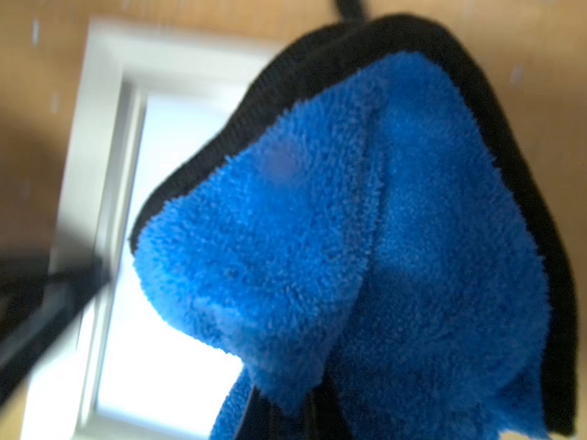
Prompt: Could you estimate how far the point at column 183, row 59 is from the camera? Answer in a sentence.
Response: Along the camera's viewing axis, the point at column 183, row 59 is 4.7 inches out.

Prompt: Work out how far the point at column 35, row 170 is from the camera's viewpoint. Answer in a sentence.
Response: The camera sees the point at column 35, row 170 at a depth of 4.8 inches.

Prompt: Let me know the depth of the point at column 29, row 20. Answer in a sentence.
Response: The point at column 29, row 20 is at a depth of 4.9 inches.

Prompt: In three-dimensional space, how far apart are the point at column 35, row 170 and the point at column 183, row 59? Answer in a sentence.
Response: Between the point at column 35, row 170 and the point at column 183, row 59, the distance is 3.8 inches.

Prompt: Tell me the distance from the camera to the point at column 142, row 301. Answer in a sentence.
Response: Seen from the camera, the point at column 142, row 301 lies at a depth of 4.7 inches.

Prompt: Find the distance between the point at column 68, row 351 and the camera. Answer in a sentence.
Response: Looking through the camera, the point at column 68, row 351 is about 4.7 inches away.

Prompt: From where this photo was taken, how far away is the point at column 163, row 347? Answer in a sentence.
Response: The camera is separated from the point at column 163, row 347 by 4.7 inches.

